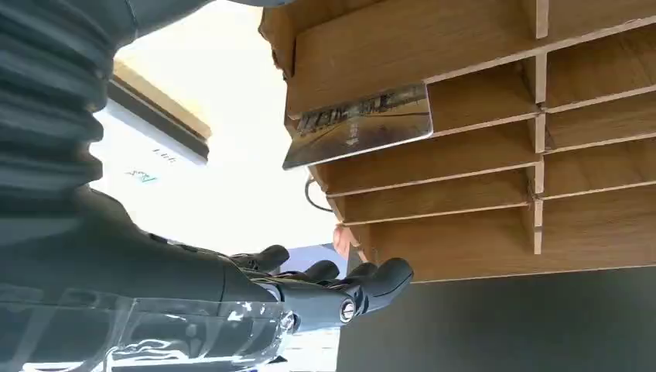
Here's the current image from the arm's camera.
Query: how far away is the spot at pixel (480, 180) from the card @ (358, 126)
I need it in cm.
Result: 9.7 centimeters
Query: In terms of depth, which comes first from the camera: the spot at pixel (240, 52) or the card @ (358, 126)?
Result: The card @ (358, 126)
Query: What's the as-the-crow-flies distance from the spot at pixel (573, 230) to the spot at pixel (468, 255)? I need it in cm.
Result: 6.2 centimeters
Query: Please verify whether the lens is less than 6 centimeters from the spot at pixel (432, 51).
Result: No
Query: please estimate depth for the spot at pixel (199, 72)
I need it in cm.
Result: 24.4 centimeters
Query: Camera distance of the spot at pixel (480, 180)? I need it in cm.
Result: 18.6 centimeters
